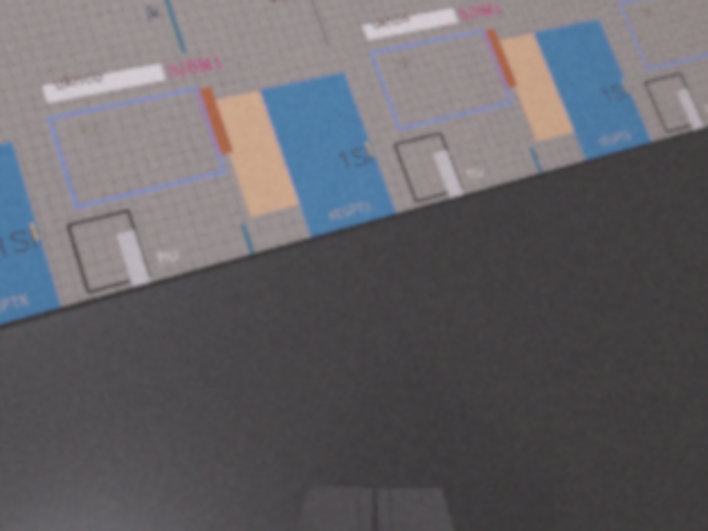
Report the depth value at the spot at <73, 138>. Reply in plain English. 106.7 cm or so.
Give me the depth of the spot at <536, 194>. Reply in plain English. That's 31.3 cm.
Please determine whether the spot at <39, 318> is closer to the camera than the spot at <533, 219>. Yes
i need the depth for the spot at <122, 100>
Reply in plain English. I'd estimate 109.5 cm.
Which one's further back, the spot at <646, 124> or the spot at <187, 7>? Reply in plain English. The spot at <646, 124>, it's more distant.
